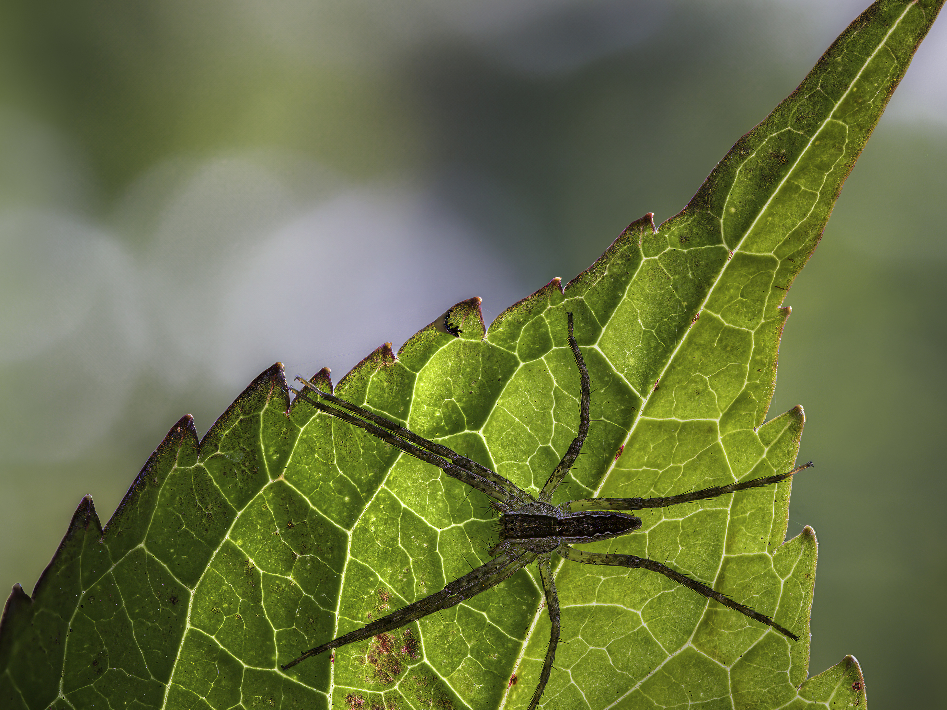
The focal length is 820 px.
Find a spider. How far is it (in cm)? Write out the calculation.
Pixel: (529, 525)
Opposite edges: (298, 396), (796, 637)
Size in the image = √((796 − 298)² + (637 − 396)²) = 553 px
True size ≈ 3.5 cm
Depth = focal length × true size ÷ size in the image = 820 × 3.5 ÷ 553 = 5.2 cm
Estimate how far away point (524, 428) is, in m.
0.051
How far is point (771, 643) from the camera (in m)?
0.047
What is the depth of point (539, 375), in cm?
5.0
